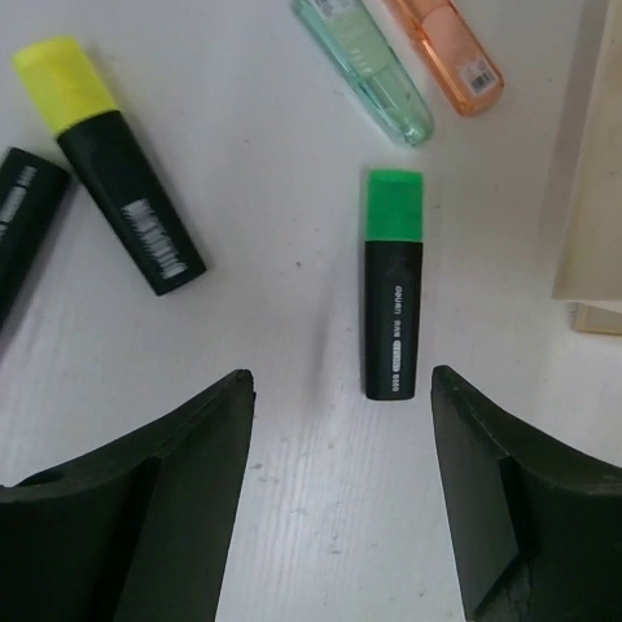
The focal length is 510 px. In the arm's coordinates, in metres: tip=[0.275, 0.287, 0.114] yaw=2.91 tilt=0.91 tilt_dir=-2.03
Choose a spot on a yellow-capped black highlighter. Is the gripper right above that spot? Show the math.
Yellow-capped black highlighter: at (68, 91)
Going straight down, the gripper lands at: (294, 357)
Offset right in the image ≈ -0.090 m
Offset up in the image ≈ 0.105 m
Image right, in the arm's axes = (cos(yaw), sin(yaw)) = (cos(2.91), sin(2.91)) = (-0.973, 0.230)
Image up, in the arm's axes = (-sin(yaw), cos(yaw)) = (-0.230, -0.973)
Move = offset right * image right + offset up * image up = -0.090 * (-0.973, 0.230) + 0.105 * (-0.230, -0.973) = (0.063, -0.123) m
Target = tip + move = (0.275, 0.287) + (0.063, -0.123) = (0.338, 0.164) m
Length of the move = sqrt(0.063^2 + (-0.123)^2) = 0.138 m
Lined up (within 0.02 m)? 0.138 >= 0.02, so no
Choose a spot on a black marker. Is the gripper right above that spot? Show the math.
Black marker: at (393, 259)
Going straight down, the gripper lands at: (294, 357)
Offset right in the image ≈ 0.041 m
Offset up in the image ≈ 0.043 m
Image right, in the arm's axes = (cos(yaw), sin(yaw)) = (cos(2.91), sin(2.91)) = (-0.973, 0.230)
Image up, in the arm's axes = (-sin(yaw), cos(yaw)) = (-0.230, -0.973)
Move = offset right * image right + offset up * image up = 0.041 * (-0.973, 0.230) + 0.043 * (-0.230, -0.973) = (-0.050, -0.032) m
Target = tip + move = (0.275, 0.287) + (-0.050, -0.032) = (0.225, 0.255) m
Length of the move = sqrt((-0.050)^2 + (-0.032)^2) = 0.059 m
Lined up (within 0.02 m)? 0.059 >= 0.02, so no
